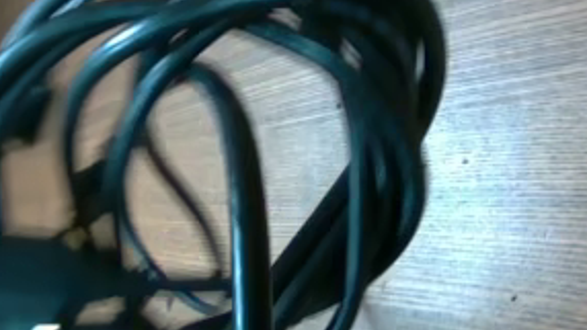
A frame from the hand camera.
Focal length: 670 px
Q1. does the surface at column 187, row 263 sit further than 8 inches away from the lens
A1. Yes.

Q2. Tell me which of the surface at column 479, row 37 and the surface at column 228, row 11 is more distant from the lens.
A2. The surface at column 479, row 37.

Q3. Looking at this photo, would you say the surface at column 549, row 11 is nearer to the camera than the surface at column 395, row 126?
A3. No.

Q4. quick q: the surface at column 495, row 244 under 20 inches from the cam?
A4. Yes.

